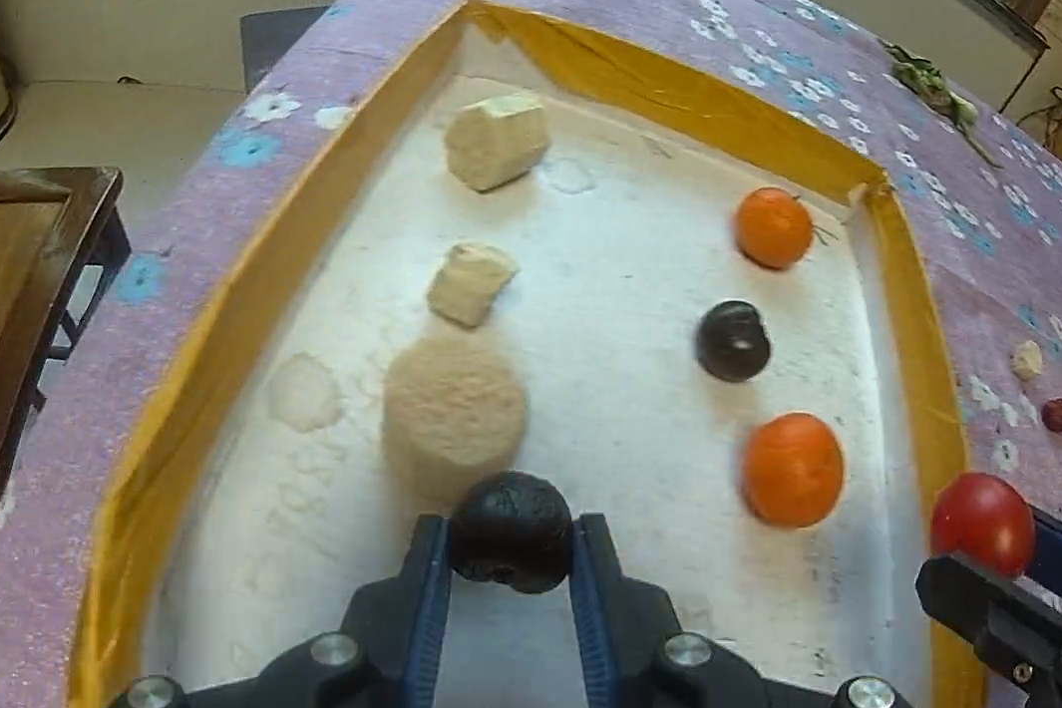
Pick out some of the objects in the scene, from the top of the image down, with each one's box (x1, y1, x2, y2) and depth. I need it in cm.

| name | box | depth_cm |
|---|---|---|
| orange fruit | [735, 186, 814, 269] | 23.2 |
| beige round block | [382, 336, 528, 506] | 14.6 |
| orange fruit | [742, 412, 845, 529] | 16.4 |

